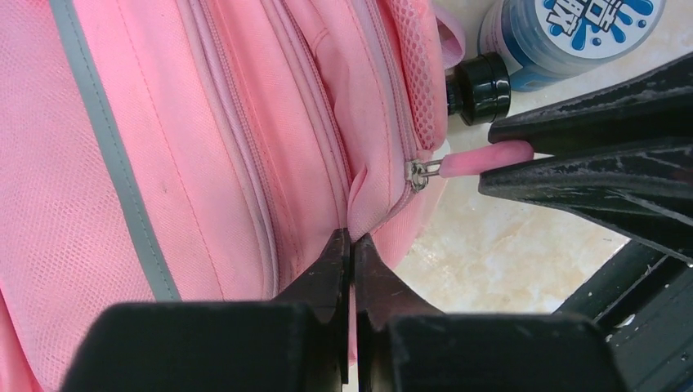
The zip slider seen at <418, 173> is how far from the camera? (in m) 0.14m
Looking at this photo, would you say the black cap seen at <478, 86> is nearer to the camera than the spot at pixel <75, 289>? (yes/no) no
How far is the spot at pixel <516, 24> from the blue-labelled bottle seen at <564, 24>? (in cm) 2cm
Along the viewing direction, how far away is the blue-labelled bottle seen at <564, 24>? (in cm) 16cm
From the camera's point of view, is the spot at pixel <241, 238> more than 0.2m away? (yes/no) no
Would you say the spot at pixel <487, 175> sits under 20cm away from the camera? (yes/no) yes
